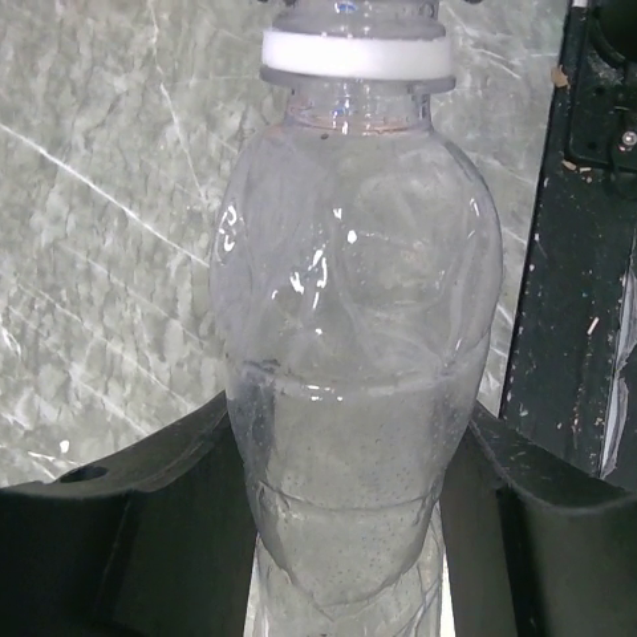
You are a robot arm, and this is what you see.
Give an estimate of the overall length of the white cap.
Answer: 0.031 m
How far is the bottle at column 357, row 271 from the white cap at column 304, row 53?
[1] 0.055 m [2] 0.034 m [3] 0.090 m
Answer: 2
